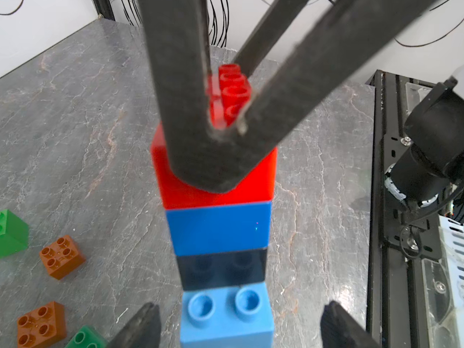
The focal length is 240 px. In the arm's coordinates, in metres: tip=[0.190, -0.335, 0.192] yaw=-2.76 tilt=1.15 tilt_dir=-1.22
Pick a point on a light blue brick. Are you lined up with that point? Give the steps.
Light blue brick: pixel (225, 327)
Where the gripper would land if it went straight down: (239, 312)
Offset right in the picture ~ -0.006 m
Offset up in the picture ~ -0.006 m
Picture right, in the arm's axes = (cos(yaw), sin(yaw)) = (cos(-2.76), sin(-2.76)) = (-0.928, -0.372)
Picture up, in the arm's axes = (-sin(yaw), cos(yaw)) = (0.372, -0.928)
Move = offset right * picture right + offset up * picture up = -0.006 * (-0.928, -0.372) + (-0.006) * (0.372, -0.928) = (0.003, 0.008) m
Target = tip + move = (0.190, -0.335) + (0.003, 0.008) = (0.193, -0.327) m
Distance to move = sqrt(0.003**2 + 0.008**2) = 0.009 m
Lined up (within 0.02 m)? 0.009 < 0.02, so yes
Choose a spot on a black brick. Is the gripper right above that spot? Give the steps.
Black brick: pixel (221, 268)
Where the gripper would land if it went straight down: (239, 312)
Offset right in the picture ~ -0.007 m
Offset up in the picture ~ 0.008 m
Picture right, in the arm's axes = (cos(yaw), sin(yaw)) = (cos(-2.76), sin(-2.76)) = (-0.928, -0.372)
Picture up, in the arm's axes = (-sin(yaw), cos(yaw)) = (0.372, -0.928)
Move = offset right * picture right + offset up * picture up = -0.007 * (-0.928, -0.372) + 0.008 * (0.372, -0.928) = (0.009, -0.005) m
Target = tip + move = (0.190, -0.335) + (0.009, -0.005) = (0.199, -0.340) m
Distance to move = sqrt(0.009**2 + (-0.005)**2) = 0.010 m
Lined up (within 0.02 m)? 0.010 < 0.02, so yes
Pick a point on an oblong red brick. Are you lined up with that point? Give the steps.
Oblong red brick: pixel (257, 183)
Where the gripper would land if it went straight down: (239, 312)
Offset right in the picture ~ 0.002 m
Offset up in the picture ~ 0.019 m
Picture right, in the arm's axes = (cos(yaw), sin(yaw)) = (cos(-2.76), sin(-2.76)) = (-0.928, -0.372)
Picture up, in the arm's axes = (-sin(yaw), cos(yaw)) = (0.372, -0.928)
Move = offset right * picture right + offset up * picture up = 0.002 * (-0.928, -0.372) + 0.019 * (0.372, -0.928) = (0.005, -0.018) m
Target = tip + move = (0.190, -0.335) + (0.005, -0.018) = (0.195, -0.353) m
Distance to move = sqrt(0.005**2 + (-0.018)**2) = 0.019 m
Lined up (within 0.02 m)? 0.019 < 0.02, so yes
